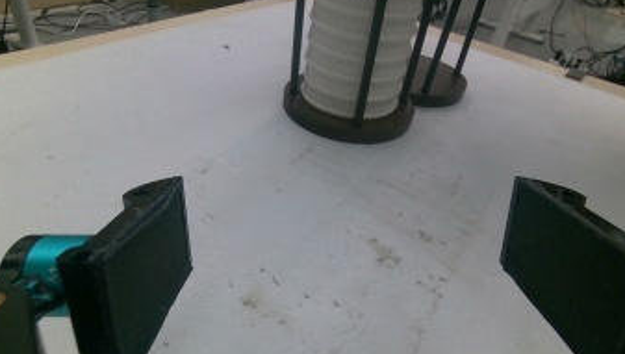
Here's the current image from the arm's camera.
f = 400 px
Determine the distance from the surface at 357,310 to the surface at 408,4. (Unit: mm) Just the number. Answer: 194
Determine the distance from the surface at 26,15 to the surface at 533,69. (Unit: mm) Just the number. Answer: 1856
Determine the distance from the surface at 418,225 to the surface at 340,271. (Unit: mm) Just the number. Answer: 64
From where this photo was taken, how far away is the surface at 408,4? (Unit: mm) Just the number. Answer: 263
